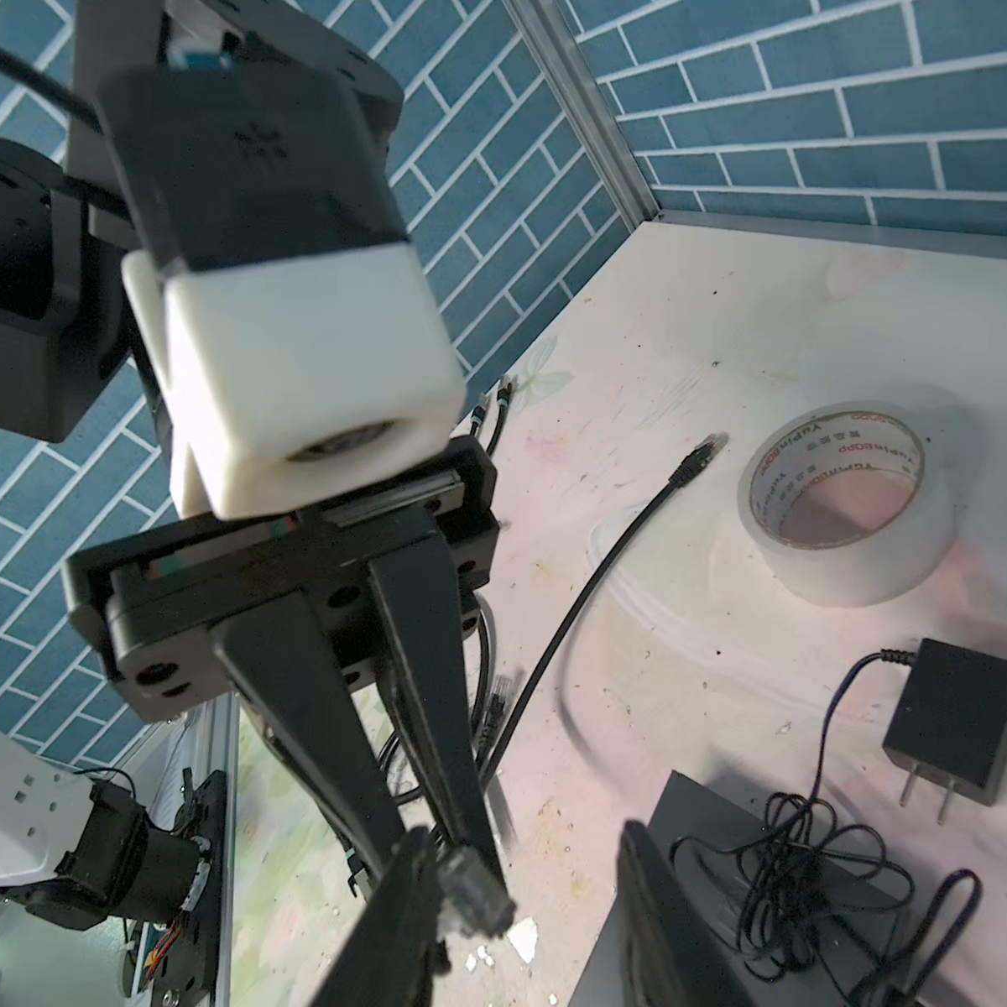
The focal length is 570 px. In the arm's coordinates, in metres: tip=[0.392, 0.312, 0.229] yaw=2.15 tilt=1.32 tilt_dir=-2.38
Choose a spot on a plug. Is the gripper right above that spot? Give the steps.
Plug: pixel (478, 899)
Spot straight below the gripper: below the picture
Offset right in the picture ≈ -0.012 m
Offset up in the picture ≈ -0.003 m
Picture right, in the arm's axes = (cos(yaw), sin(yaw)) = (cos(2.15), sin(2.15)) = (-0.547, 0.837)
Picture up, in the arm's axes = (-sin(yaw), cos(yaw)) = (-0.837, -0.547)
Move = offset right * picture right + offset up * picture up = -0.012 * (-0.547, 0.837) + (-0.003) * (-0.837, -0.547) = (0.009, -0.008) m
Goal = tip + move = (0.392, 0.312) + (0.009, -0.008) = (0.401, 0.304) m
Length of the move = sqrt(0.009^2 + (-0.008)^2) = 0.012 m
Lined up (within 0.02 m)? 0.012 < 0.02, so yes
